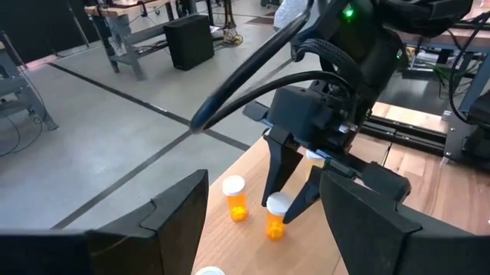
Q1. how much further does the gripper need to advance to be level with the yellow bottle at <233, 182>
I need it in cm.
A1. Estimated 16.1 centimetres.

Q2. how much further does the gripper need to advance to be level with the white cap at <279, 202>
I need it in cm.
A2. Estimated 13.2 centimetres.

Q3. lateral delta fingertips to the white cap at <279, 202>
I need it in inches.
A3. Close to 1.0 inches to the right.

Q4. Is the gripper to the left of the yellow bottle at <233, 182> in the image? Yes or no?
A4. no

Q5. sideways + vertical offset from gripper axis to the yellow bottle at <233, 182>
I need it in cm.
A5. The gripper should go 2.6 centimetres to the left and 9.2 centimetres down.

